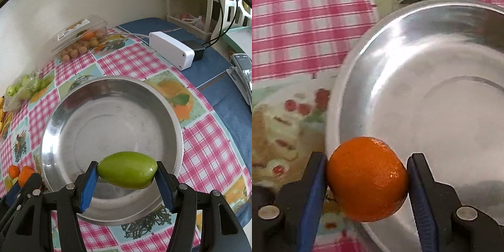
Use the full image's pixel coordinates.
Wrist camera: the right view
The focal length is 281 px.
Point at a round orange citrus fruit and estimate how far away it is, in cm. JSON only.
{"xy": [367, 179], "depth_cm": 9.7}
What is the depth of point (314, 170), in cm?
9.8
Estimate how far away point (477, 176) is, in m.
0.188
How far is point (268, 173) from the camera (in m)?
0.177
